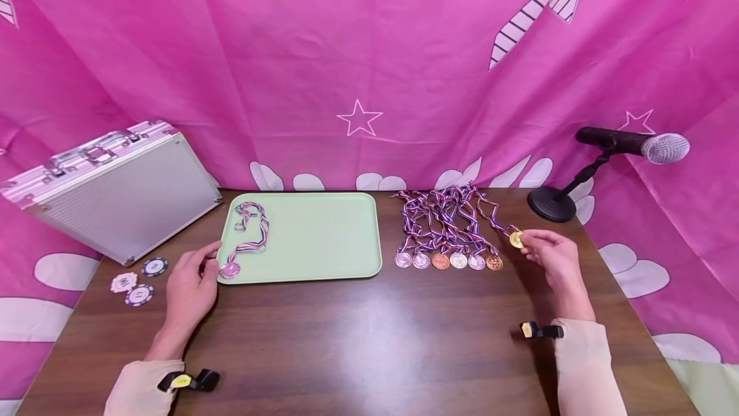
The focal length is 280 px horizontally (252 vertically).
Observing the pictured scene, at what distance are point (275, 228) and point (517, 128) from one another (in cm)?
53.8

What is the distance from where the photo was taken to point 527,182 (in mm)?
731

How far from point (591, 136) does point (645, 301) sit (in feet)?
1.220

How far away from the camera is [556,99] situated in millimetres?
516

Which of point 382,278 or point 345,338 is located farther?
point 382,278

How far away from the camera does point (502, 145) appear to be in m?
0.615

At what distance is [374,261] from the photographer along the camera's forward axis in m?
0.549

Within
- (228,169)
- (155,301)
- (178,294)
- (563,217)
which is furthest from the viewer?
(563,217)

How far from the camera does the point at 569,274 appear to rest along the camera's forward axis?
460 millimetres

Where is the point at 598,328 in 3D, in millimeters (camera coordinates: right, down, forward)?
(329, 202, 427)

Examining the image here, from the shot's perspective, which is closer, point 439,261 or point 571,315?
point 571,315

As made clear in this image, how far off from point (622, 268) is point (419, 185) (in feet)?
1.525

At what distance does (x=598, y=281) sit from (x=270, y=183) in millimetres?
731

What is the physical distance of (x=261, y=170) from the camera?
22.15 inches

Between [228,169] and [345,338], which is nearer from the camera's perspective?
[345,338]

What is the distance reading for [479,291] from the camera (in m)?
0.550

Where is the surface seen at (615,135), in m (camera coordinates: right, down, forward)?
(0.427, -0.148, 0.514)

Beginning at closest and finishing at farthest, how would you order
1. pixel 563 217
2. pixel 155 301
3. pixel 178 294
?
pixel 178 294 < pixel 155 301 < pixel 563 217

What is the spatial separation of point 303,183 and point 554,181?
630 mm

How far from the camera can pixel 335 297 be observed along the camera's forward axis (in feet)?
1.665

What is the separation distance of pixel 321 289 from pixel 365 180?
10.66 inches

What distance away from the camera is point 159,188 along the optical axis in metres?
0.463

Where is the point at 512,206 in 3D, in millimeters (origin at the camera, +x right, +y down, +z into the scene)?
(339, -6, 726)
